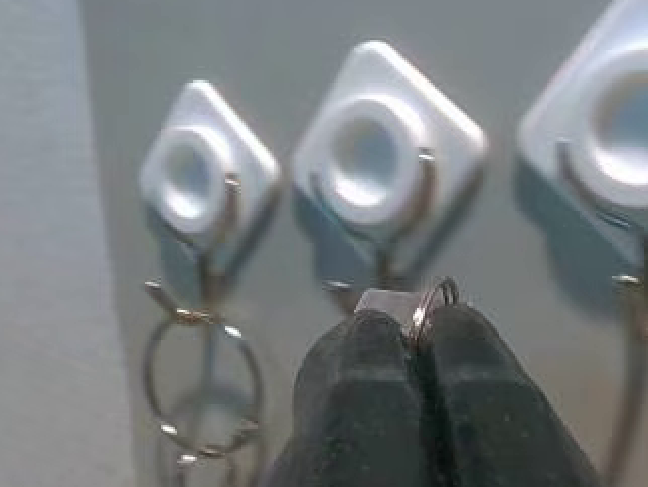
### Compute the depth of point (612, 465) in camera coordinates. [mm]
152 millimeters

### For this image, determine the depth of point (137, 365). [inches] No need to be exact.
10 inches

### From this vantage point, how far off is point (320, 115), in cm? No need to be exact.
18 centimeters

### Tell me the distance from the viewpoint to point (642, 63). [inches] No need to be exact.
5 inches

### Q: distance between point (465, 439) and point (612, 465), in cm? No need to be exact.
10 centimeters

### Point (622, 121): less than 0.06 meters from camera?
No

